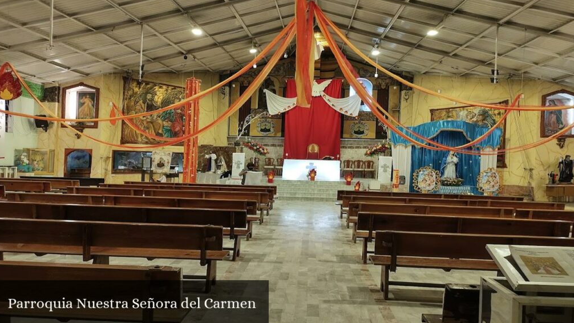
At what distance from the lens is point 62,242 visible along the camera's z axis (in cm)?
310

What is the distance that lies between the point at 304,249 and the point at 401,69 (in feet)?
48.7

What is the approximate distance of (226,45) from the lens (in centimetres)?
1541

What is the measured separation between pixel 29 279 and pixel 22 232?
67.0 inches

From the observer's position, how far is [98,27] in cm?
1133

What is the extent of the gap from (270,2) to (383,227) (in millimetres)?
10360

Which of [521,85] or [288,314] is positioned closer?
[288,314]

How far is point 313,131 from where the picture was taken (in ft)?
63.1

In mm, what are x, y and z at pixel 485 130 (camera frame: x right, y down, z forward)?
(6070, -949, 12156)

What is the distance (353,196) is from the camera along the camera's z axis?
22.5 feet

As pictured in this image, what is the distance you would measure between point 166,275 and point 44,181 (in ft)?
23.4

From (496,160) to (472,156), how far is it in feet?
5.54

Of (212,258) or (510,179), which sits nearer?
(212,258)

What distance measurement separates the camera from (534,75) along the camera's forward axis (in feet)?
46.7

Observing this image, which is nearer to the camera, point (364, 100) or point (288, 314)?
point (288, 314)

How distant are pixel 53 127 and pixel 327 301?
15583 mm

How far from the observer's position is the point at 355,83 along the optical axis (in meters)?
6.43

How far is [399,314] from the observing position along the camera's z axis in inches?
119

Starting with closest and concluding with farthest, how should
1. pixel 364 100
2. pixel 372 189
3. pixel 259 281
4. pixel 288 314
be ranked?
pixel 288 314 → pixel 259 281 → pixel 364 100 → pixel 372 189

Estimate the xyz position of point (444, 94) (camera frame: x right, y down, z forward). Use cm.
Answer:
(670, -286, 1698)

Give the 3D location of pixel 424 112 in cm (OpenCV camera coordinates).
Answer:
(614, -221, 1783)

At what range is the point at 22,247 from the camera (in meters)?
3.19

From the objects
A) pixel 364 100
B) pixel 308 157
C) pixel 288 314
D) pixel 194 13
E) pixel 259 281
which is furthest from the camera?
pixel 308 157
